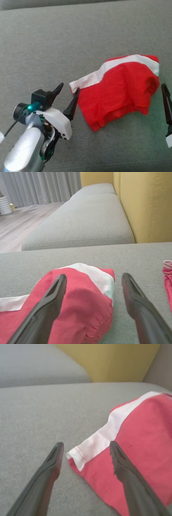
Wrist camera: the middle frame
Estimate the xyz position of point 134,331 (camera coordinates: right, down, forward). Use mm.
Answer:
(73, 111, 195)

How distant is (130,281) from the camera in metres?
0.10

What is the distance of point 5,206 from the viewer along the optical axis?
3.25m

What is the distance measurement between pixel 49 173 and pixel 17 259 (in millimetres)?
3760

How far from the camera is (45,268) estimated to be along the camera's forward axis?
0.37 metres

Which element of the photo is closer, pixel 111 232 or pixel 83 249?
pixel 83 249

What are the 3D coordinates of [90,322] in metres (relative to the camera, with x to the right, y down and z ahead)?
(0.005, 0.081, 0.166)

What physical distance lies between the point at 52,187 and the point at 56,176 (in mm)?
280

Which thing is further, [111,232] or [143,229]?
[111,232]

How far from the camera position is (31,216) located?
9.015 ft

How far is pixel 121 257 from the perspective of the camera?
36.6cm

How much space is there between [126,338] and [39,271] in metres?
0.26

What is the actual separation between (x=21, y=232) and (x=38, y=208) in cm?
166.7

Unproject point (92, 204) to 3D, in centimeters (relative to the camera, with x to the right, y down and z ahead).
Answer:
(4.7, -39.0, 103.2)

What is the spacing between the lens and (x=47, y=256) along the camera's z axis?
0.44 meters

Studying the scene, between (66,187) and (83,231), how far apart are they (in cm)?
343.0

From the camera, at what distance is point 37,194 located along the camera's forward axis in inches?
149.44

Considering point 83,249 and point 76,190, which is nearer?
point 83,249

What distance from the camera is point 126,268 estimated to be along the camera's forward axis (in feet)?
1.05

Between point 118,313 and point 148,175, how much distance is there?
1.565ft

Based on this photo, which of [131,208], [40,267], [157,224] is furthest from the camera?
[131,208]

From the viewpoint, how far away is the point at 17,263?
426mm

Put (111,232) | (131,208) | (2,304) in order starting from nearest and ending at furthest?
(2,304) < (111,232) < (131,208)
